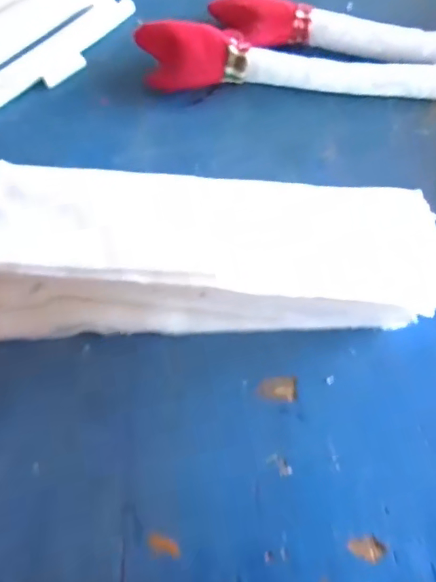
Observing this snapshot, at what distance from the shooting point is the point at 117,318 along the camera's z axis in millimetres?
392

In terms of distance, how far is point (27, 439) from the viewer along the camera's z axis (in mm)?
373

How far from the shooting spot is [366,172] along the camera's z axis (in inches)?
18.84

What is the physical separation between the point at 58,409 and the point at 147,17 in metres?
0.43

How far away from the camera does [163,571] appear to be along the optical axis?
1.110ft

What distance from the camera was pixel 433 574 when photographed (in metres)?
0.34

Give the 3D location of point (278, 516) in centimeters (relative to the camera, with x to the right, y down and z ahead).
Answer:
(4.2, 15.8, 35.4)

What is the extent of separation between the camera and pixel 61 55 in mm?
509

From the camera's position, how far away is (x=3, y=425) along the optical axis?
380 mm

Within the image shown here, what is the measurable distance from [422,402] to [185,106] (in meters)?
0.35

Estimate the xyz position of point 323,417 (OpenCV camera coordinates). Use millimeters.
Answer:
(81, 96, 384)

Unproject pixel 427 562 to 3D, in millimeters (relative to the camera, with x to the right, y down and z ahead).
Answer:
(142, 184, 345)

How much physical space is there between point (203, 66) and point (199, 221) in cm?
19.3

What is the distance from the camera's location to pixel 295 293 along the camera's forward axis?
370mm

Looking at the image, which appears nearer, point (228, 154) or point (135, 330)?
point (135, 330)

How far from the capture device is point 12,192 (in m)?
0.39

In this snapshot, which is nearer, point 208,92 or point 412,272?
point 412,272

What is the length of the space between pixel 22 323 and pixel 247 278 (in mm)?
183

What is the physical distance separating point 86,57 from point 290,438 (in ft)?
1.38

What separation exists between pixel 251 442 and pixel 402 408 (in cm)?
12.1

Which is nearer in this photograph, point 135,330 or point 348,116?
point 135,330
